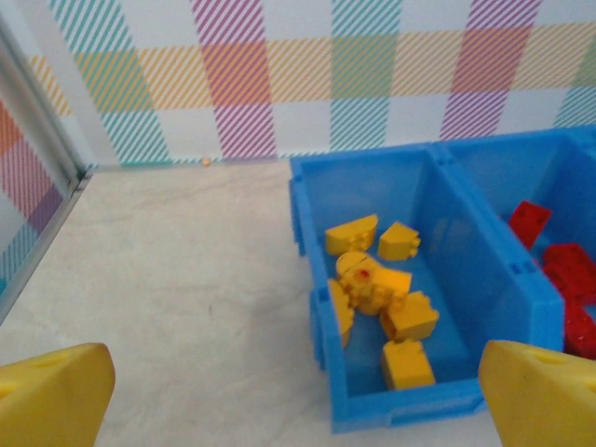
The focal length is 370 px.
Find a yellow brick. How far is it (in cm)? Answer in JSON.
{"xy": [400, 241], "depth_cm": 39.4}
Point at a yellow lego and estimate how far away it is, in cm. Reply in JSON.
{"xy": [355, 235], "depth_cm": 40.5}
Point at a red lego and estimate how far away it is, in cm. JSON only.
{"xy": [528, 221], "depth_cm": 39.5}
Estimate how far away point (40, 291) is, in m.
0.410
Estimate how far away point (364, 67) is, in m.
0.507
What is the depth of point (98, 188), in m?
0.543
